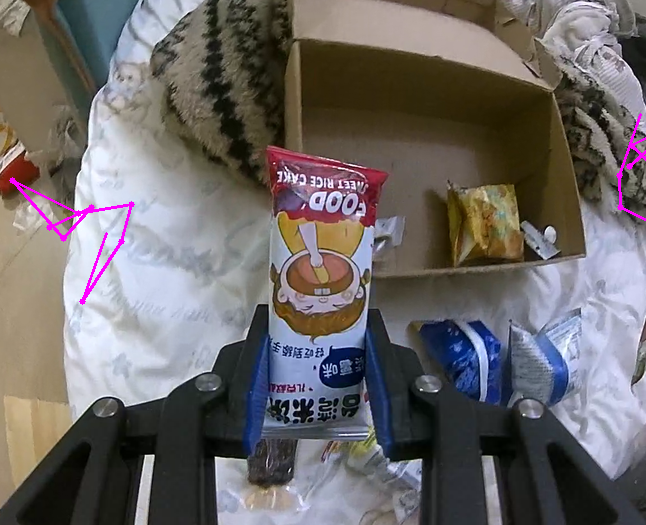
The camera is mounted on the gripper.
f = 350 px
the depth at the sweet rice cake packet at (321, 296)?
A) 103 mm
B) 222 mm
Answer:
A
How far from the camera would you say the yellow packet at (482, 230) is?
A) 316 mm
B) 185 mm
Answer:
A
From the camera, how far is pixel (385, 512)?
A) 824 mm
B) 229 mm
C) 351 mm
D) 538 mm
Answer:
B
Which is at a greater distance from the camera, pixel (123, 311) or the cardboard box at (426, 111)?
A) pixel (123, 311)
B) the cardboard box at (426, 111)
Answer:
B
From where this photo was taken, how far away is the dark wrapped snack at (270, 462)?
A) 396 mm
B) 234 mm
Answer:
B
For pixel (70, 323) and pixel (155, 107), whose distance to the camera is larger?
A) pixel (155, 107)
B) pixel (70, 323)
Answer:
A
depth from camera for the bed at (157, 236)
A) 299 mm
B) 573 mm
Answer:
A
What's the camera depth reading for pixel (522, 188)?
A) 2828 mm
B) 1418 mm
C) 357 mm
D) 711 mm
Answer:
C
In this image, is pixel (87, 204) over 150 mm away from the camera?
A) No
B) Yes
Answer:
B
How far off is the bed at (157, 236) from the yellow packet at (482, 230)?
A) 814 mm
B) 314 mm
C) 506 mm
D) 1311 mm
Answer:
B
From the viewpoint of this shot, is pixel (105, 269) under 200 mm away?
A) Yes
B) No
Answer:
B
